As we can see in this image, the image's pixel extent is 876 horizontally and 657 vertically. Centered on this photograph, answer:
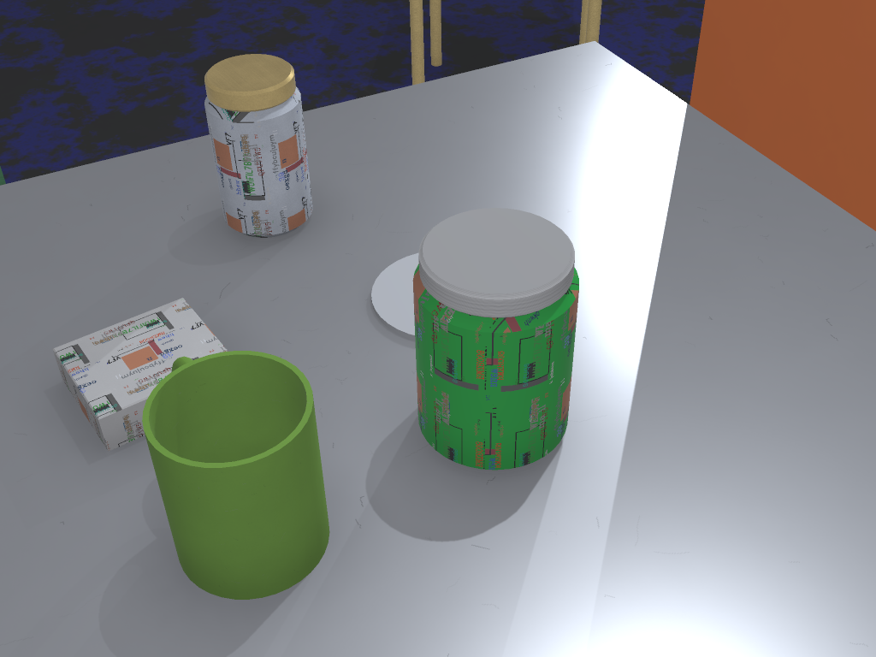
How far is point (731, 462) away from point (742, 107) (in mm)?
581

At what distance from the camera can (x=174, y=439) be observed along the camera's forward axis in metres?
0.531

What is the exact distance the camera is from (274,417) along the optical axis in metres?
0.550

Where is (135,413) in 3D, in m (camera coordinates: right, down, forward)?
(-0.173, 0.049, 0.604)

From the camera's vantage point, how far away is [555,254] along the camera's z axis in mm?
538

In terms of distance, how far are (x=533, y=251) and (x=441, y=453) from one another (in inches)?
5.13

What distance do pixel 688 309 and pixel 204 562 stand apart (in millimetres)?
359

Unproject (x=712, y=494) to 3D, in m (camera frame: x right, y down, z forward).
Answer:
(0.149, 0.091, 0.576)

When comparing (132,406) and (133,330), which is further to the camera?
(133,330)

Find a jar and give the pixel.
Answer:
[494,336]

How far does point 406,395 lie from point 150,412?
18.5 cm

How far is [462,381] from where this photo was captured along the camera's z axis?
548 mm

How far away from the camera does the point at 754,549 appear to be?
547mm

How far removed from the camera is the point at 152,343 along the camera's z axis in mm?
640

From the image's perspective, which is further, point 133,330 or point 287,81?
point 287,81

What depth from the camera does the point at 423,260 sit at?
537 mm

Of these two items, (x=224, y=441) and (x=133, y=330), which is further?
(x=133, y=330)

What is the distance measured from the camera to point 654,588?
1.737 feet
